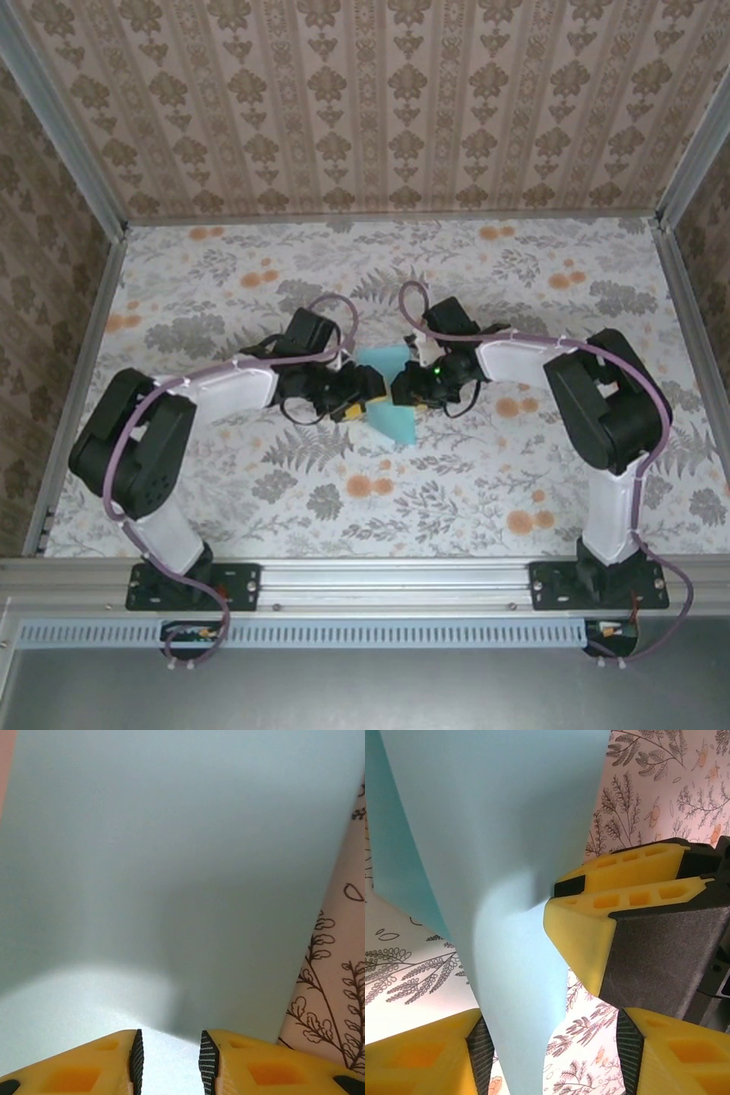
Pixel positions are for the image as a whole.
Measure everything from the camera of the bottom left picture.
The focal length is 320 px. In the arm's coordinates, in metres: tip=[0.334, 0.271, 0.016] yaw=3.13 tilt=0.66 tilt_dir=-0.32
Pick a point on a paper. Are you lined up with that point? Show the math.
Paper: pixel (169, 875)
Spot straight below the gripper: (177, 1041)
Offset right in the picture ≈ -0.002 m
Offset up in the picture ≈ 0.050 m
Picture right, in the arm's axes = (cos(yaw), sin(yaw)) = (cos(3.13), sin(3.13)) = (-1.000, 0.012)
Picture up, in the arm's axes = (-sin(yaw), cos(yaw)) = (-0.012, -1.000)
Move = offset right × picture right + offset up × picture up = -0.002 × (-1.000, 0.012) + 0.050 × (-0.012, -1.000) = (0.001, -0.050) m
New position = tip + move = (0.334, 0.271) + (0.001, -0.050) = (0.335, 0.221) m
Length of the move = √(0.001² + (-0.050)²) = 0.050 m
Lined up (within 0.02 m)? 0.050 ≥ 0.02, so no
